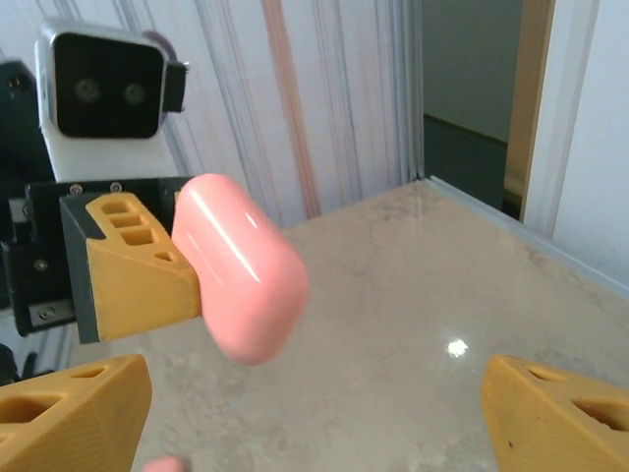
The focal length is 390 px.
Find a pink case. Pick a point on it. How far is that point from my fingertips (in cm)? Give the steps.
Where the fingertips would meet: pixel (315, 373), depth ≈ 9.4 cm
Pink case: pixel (252, 274), depth ≈ 10.4 cm
Ahead = object depth - fingertip depth = 10.4 - 9.4 = 1.0 cm
Right of the fingertips ≈ -1.7 cm
Down from the fingertips ≈ -2.3 cm
Total distance = √(ahead² + right² + down²) = √(1.0² + (-1.7)² + (-2.3)²) = 3.0 cm
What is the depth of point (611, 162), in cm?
54.7
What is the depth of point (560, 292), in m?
0.511
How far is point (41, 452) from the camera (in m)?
0.060
